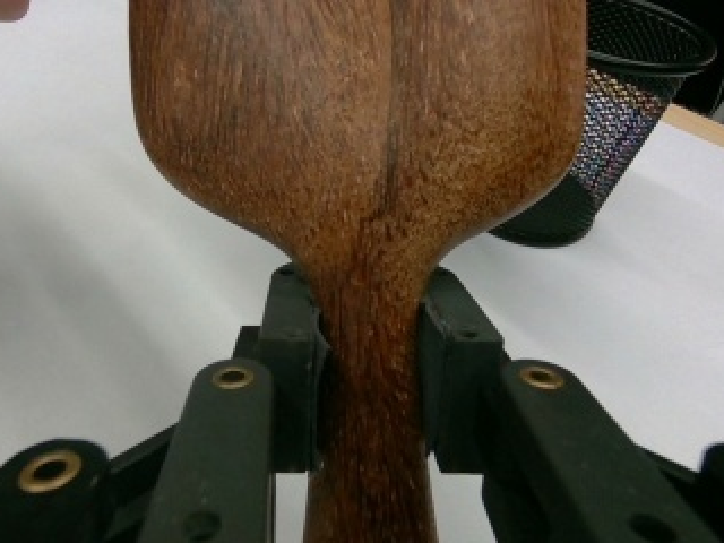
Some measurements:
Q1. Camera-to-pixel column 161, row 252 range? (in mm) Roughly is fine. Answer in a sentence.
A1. From the lens, pixel column 161, row 252 is about 221 millimetres away.

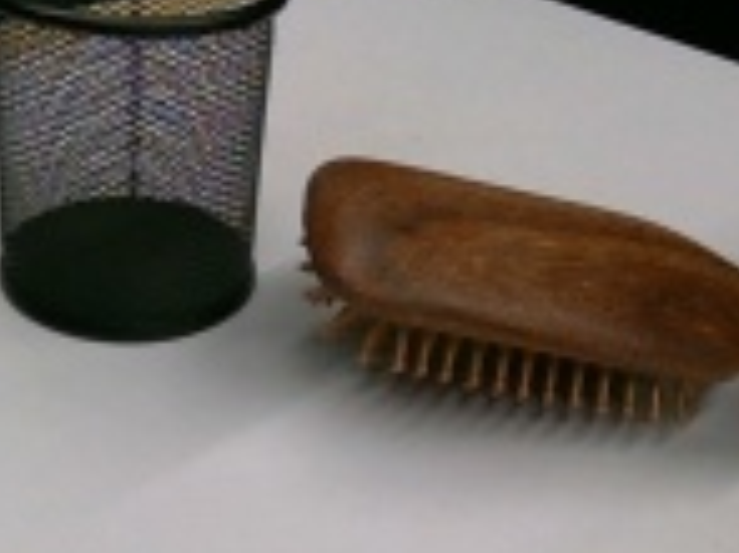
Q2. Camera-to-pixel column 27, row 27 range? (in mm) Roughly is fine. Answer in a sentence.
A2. From the lens, pixel column 27, row 27 is about 278 millimetres away.

